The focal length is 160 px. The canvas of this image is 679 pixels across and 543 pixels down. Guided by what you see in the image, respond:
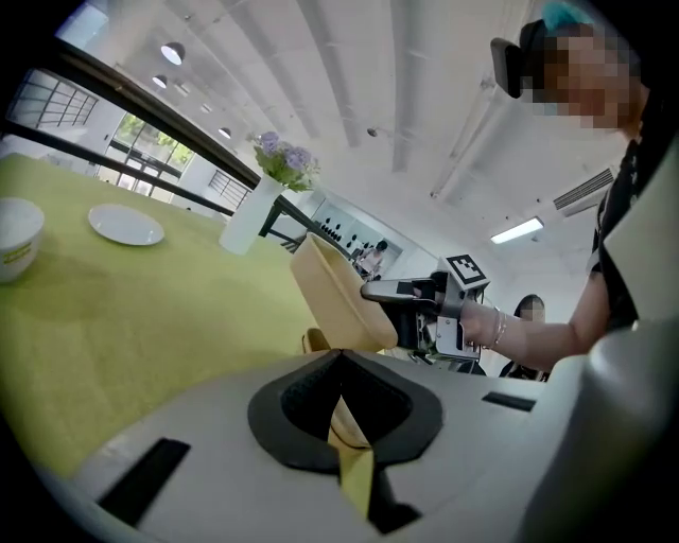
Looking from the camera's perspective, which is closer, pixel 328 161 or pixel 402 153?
pixel 402 153

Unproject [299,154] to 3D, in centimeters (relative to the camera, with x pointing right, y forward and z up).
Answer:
(-10.6, 35.6, 29.6)

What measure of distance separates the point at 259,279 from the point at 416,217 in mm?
3948

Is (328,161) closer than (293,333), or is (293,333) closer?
(293,333)

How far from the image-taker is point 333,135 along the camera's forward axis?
3.64m

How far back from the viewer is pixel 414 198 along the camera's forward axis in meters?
3.55

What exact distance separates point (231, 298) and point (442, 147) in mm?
3569

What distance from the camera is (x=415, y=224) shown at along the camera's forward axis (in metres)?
3.54

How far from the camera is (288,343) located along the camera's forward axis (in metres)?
0.24

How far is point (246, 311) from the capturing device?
24.1cm

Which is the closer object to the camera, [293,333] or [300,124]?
[293,333]

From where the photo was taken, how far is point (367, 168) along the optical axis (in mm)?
3842

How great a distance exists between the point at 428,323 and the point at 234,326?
0.27 meters

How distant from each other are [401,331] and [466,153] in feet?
10.06

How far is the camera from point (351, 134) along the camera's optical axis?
10.845 ft

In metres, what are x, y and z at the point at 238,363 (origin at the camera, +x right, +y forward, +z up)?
(-0.119, 0.150, -0.110)

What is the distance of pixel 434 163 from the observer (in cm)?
263.3

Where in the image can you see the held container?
(334, 292)
